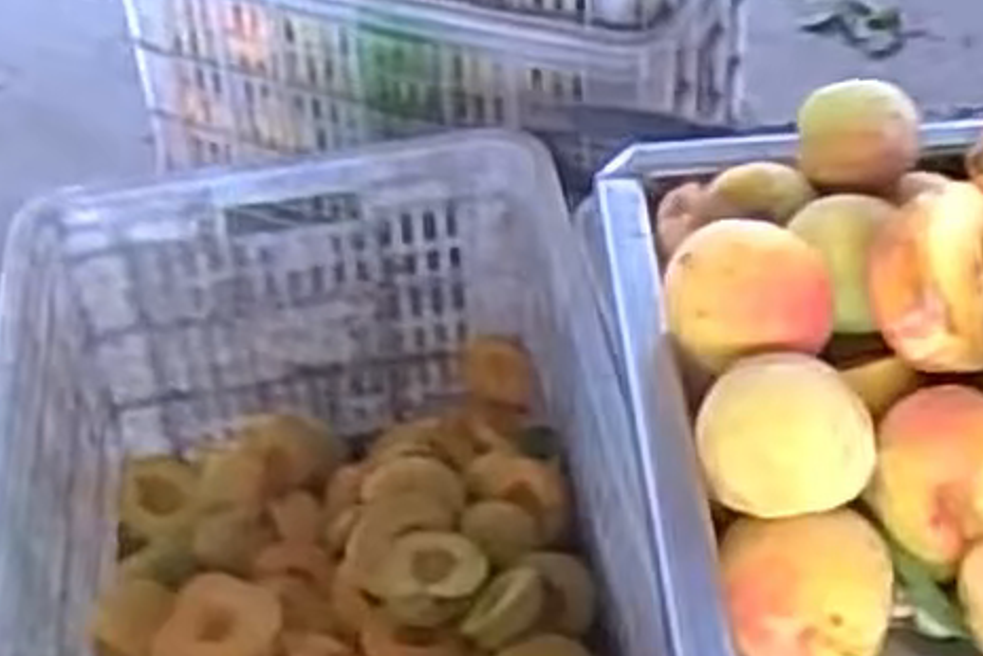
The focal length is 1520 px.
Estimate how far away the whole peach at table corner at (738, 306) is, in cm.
63.2
